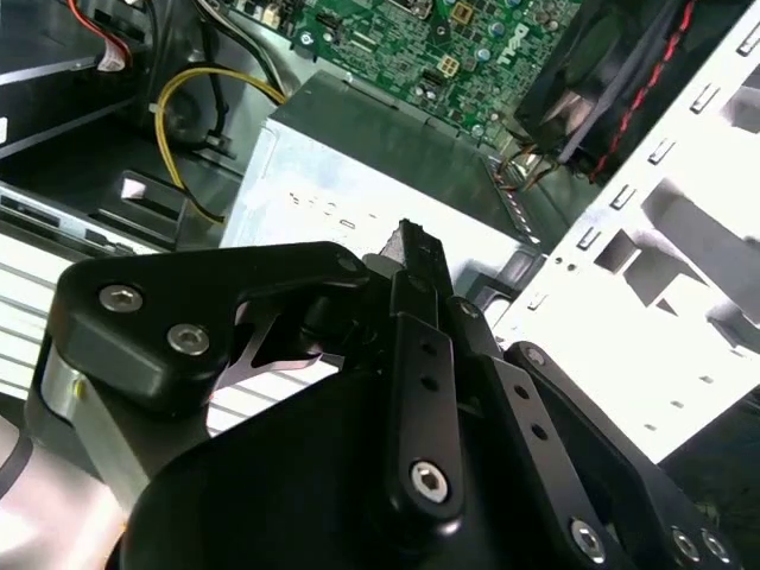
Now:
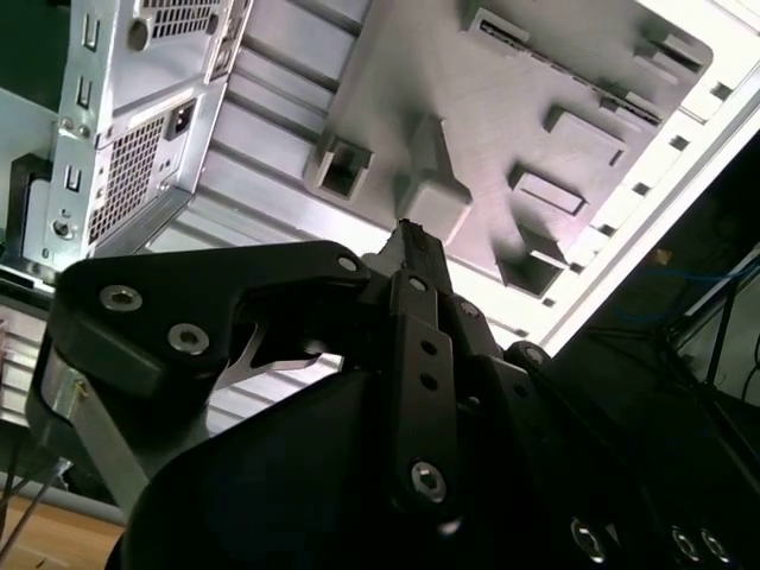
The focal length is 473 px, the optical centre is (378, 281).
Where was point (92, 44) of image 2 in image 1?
[617, 205]
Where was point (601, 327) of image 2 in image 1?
hidden
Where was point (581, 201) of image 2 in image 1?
out of view
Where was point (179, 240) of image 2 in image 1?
hidden
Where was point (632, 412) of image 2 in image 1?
hidden
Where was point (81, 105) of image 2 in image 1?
[579, 247]
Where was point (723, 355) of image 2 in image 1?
out of view
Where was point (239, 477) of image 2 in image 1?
on the gripper
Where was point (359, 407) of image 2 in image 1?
on the gripper
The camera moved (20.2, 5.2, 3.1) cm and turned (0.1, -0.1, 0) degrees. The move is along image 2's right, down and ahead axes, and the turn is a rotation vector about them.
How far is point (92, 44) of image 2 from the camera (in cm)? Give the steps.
In image 1: (617, 205)
Lens distortion: small
With the camera's turn undone = (617, 205) rotated by (-0.1, 0.1, 0) degrees = (618, 206)
Shift in x = 618 - 92 = 526 px
Pixels from centre = 618 - 378 = 240 px
Depth = (focal length × move right - pixels from centre × move ahead) / shift = (473 × 20.2 - 240 × 3.1) / 526 = (9554.6 - 744) / 526 = 8810.6 / 526 = 16.8 cm
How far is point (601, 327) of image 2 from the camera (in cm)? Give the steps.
In image 1: hidden, so can't triangulate
Estimated depth ≈ 136.1 cm
